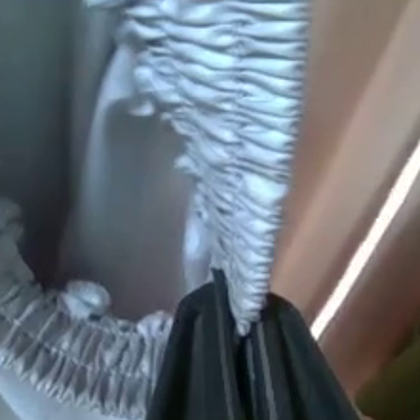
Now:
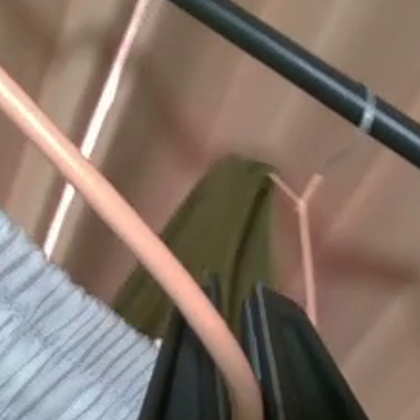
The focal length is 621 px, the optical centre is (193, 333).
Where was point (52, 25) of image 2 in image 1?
out of view
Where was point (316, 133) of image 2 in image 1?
out of view
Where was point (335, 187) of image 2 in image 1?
out of view
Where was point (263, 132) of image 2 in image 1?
out of view
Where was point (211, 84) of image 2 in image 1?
out of view
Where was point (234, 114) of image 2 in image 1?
out of view
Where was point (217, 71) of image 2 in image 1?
out of view
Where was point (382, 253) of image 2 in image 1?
out of view
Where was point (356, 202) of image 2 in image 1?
out of view
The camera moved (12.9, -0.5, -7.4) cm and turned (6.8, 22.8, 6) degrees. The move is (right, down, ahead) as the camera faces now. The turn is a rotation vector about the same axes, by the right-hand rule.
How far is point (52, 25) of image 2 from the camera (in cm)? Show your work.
Match in image 1: out of view, so can't triangulate
Depth by eye ≈ 62.3 cm
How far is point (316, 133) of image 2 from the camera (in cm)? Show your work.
Match in image 1: out of view, so can't triangulate
Depth by eye ≈ 57.4 cm
